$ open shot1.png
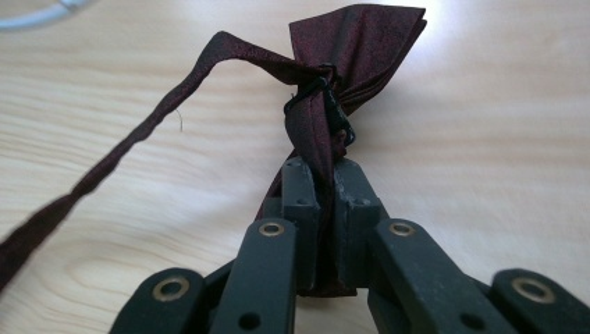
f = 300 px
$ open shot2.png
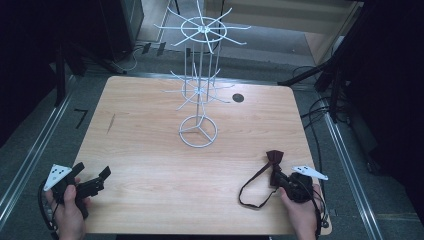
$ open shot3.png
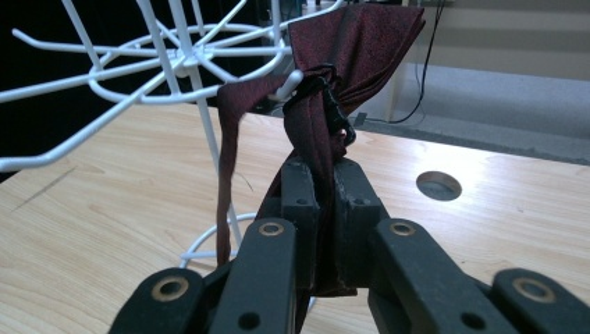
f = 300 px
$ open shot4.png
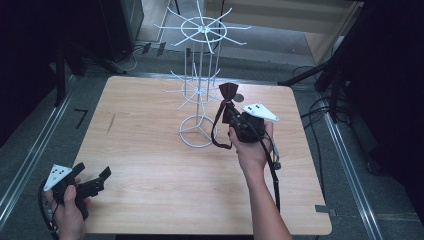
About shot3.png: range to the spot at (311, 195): 8cm
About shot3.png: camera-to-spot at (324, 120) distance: 10cm
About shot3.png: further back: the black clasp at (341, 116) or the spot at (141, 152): the spot at (141, 152)
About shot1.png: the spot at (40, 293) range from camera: 13cm
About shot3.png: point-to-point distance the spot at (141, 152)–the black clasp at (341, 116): 41cm
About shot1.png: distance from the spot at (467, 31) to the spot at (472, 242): 12cm
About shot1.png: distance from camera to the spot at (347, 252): 8cm
